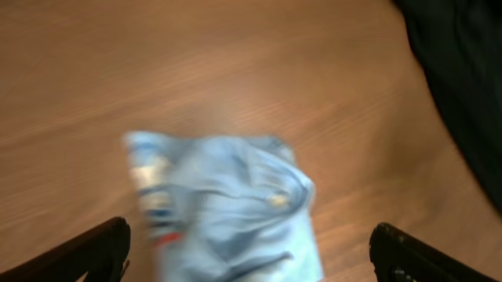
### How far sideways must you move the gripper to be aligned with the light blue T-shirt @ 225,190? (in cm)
Left by 2.7 cm

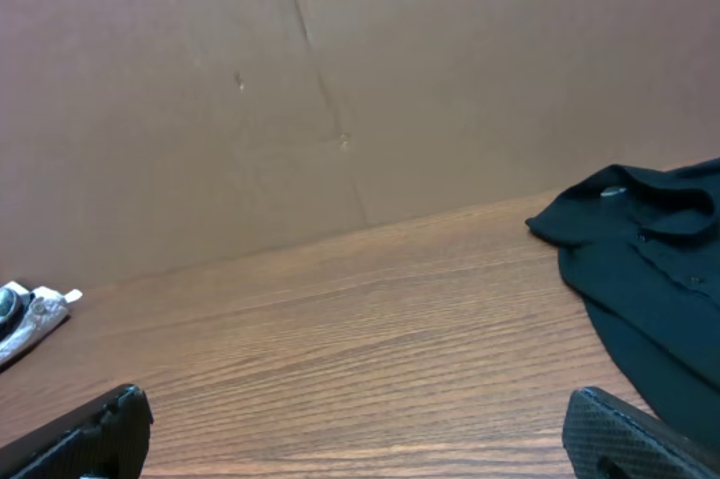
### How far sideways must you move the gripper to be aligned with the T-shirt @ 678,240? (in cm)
Right by 27.3 cm

